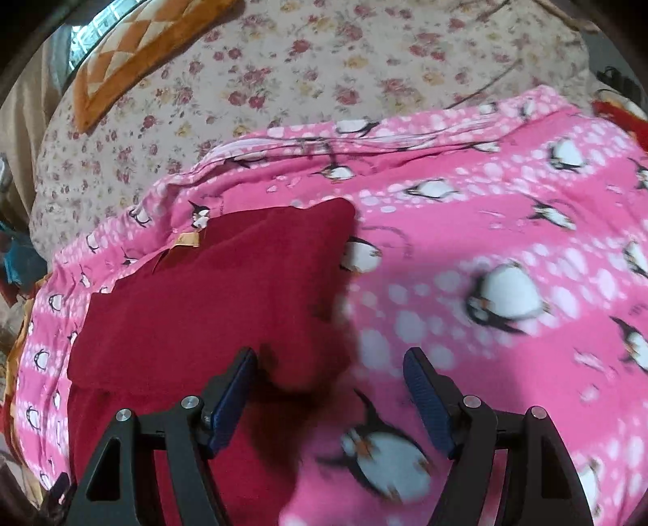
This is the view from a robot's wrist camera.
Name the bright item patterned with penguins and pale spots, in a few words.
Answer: A pink blanket
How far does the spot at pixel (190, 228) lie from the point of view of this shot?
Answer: roughly 30.0 cm
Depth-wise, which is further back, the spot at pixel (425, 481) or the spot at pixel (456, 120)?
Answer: the spot at pixel (456, 120)
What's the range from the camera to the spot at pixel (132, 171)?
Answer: roughly 28.6 cm
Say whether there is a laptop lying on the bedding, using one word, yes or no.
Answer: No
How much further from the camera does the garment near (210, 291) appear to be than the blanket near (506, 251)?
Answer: roughly 3.5 cm
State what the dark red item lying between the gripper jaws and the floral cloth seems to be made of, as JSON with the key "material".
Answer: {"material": "fabric"}
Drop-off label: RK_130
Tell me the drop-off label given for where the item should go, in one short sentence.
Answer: The drop-off label is RK_130.
